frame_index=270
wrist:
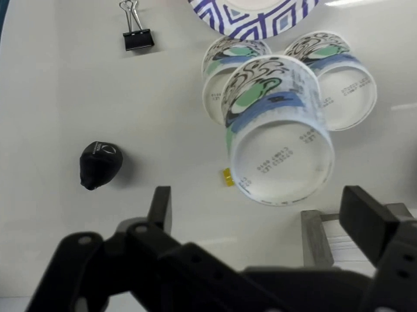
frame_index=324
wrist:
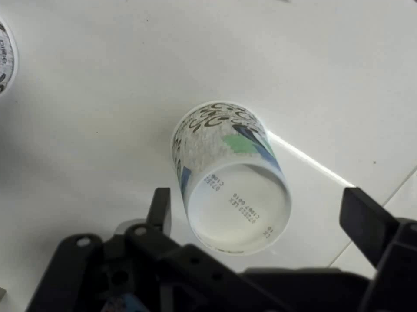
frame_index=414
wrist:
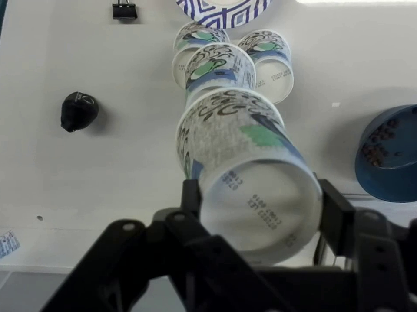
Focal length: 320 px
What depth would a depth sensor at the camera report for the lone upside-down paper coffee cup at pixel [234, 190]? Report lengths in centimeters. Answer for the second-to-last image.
18.3 centimetres.
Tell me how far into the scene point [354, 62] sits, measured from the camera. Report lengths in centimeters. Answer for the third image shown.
49.1 centimetres.
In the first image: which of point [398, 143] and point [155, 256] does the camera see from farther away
Point [398, 143].
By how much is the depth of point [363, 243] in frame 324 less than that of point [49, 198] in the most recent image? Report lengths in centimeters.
51.5 centimetres.
